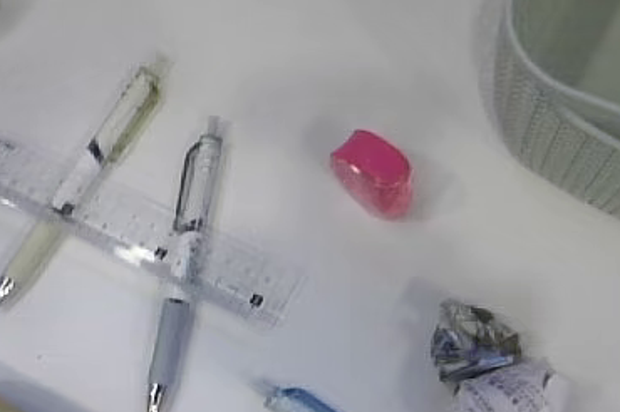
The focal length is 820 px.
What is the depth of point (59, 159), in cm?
39.8
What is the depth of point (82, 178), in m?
0.39
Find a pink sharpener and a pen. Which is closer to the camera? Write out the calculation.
Pink sharpener: pixel (369, 164), depth ≈ 35.1 cm
Pen: pixel (205, 154), depth ≈ 38.7 cm
Depths: 35.1 < 38.7
Closer: pink sharpener
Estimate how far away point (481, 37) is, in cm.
39.9
